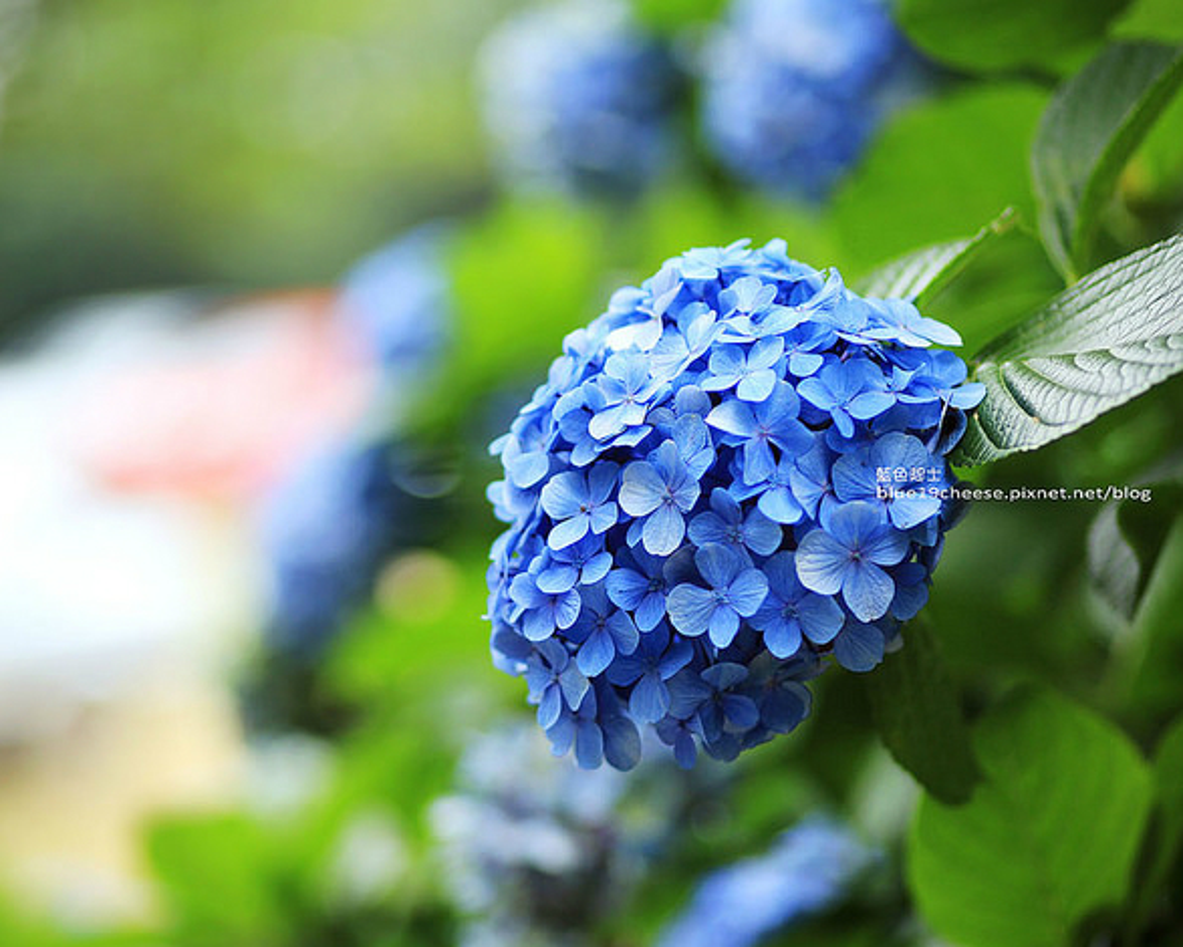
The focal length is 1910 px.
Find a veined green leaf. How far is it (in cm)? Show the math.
Pixel: (930, 264)
Endpoints: (863, 295), (1012, 224)
Apparent size = sqrt((1012 - 863)**2 + (295 - 224)**2) = 165 px
Real size ~ 4.9 cm
Depth = focal length * real size / apparent size = 1910 * 4.9 / 165 = 56.7 cm
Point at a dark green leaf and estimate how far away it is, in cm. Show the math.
Pixel: (1097, 142)
Endpoints: (1048, 250), (1143, 43)
Apparent size = sqrt((1143 - 1048)**2 + (250 - 43)**2) = 228 px
Real size ~ 7.2 cm
Depth = focal length * real size / apparent size = 1910 * 7.2 / 228 = 60.3 cm
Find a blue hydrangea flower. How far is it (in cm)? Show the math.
Pixel: (722, 504)
Endpoints: (549, 734), (871, 303)
Apparent size = sqrt((871 - 549)**2 + (734 - 303)**2) = 538 px
Real size ~ 14.3 cm
Depth = focal length * real size / apparent size = 1910 * 14.3 / 538 = 50.8 cm
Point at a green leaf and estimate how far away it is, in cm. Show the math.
Pixel: (938, 174)
Endpoints: (837, 244), (1046, 95)
Apparent size = sqrt((1046 - 837)**2 + (244 - 95)**2) = 257 px
Real size ~ 9.8 cm
Depth = focal length * real size / apparent size = 1910 * 9.8 / 257 = 72.8 cm
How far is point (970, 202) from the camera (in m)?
0.723
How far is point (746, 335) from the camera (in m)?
0.510
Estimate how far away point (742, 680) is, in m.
0.510
